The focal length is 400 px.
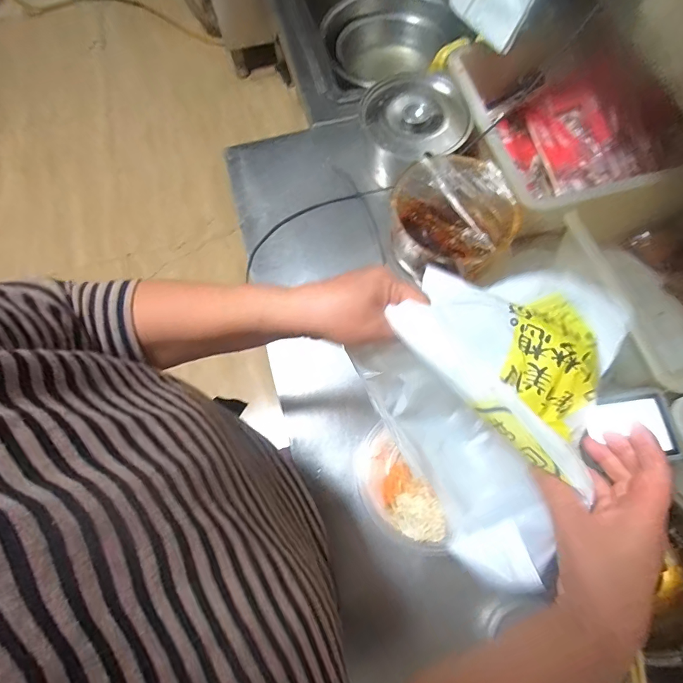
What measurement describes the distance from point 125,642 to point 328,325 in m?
0.21

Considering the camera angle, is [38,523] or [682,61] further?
[682,61]

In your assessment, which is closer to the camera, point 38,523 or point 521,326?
point 38,523

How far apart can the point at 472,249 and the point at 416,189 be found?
116 millimetres

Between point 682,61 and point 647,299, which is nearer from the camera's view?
point 682,61

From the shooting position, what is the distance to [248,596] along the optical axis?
0.23 metres

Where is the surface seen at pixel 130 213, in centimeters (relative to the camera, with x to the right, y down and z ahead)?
(-101.3, -61.8, 193.2)

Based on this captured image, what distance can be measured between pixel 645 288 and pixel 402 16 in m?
0.97

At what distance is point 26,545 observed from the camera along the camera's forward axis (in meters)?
0.16

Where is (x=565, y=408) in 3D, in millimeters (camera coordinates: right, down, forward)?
(174, 52, 307)

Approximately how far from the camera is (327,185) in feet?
2.26

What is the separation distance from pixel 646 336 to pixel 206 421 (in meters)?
0.62

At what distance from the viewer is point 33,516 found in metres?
0.17

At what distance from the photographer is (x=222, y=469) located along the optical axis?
0.27m

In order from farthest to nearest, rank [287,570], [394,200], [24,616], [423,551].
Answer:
1. [394,200]
2. [423,551]
3. [287,570]
4. [24,616]

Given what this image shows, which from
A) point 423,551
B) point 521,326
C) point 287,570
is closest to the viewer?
point 287,570

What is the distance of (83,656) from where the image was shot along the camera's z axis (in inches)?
6.27

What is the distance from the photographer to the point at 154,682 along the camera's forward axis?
0.17 metres

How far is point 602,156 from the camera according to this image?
0.64 m

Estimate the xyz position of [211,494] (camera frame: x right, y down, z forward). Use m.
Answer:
(-0.080, 0.094, 0.246)

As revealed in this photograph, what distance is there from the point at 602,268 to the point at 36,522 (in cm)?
71.5

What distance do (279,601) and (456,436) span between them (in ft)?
0.82

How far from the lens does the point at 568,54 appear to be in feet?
2.24
